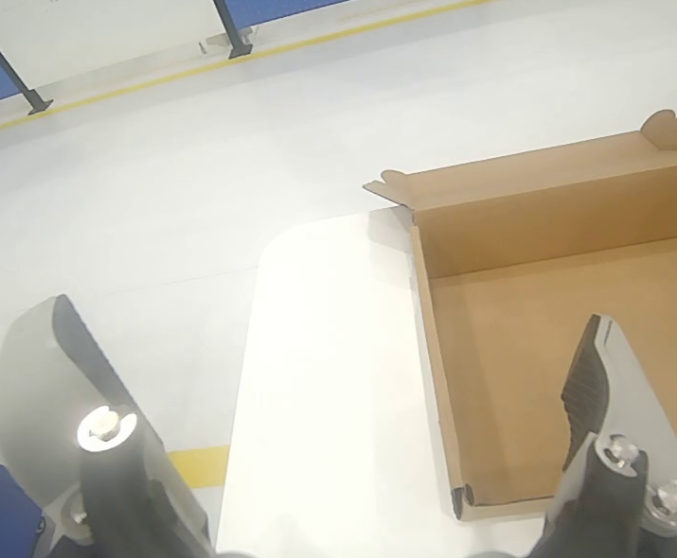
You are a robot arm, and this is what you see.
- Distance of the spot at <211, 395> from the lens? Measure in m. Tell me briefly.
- Relative to the camera, the spot at <211, 395> sits at a depth of 1.28 m.
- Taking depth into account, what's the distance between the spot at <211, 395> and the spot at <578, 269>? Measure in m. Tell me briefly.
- The distance separating the spot at <211, 395> and the spot at <578, 269> is roughly 1.12 m.
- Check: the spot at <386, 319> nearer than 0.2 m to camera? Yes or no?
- no
